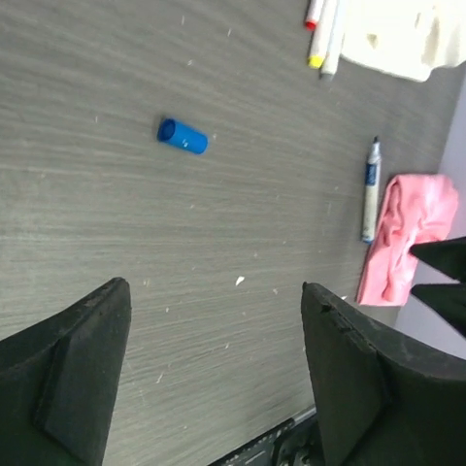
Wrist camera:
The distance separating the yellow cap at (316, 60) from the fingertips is 285 millimeters.
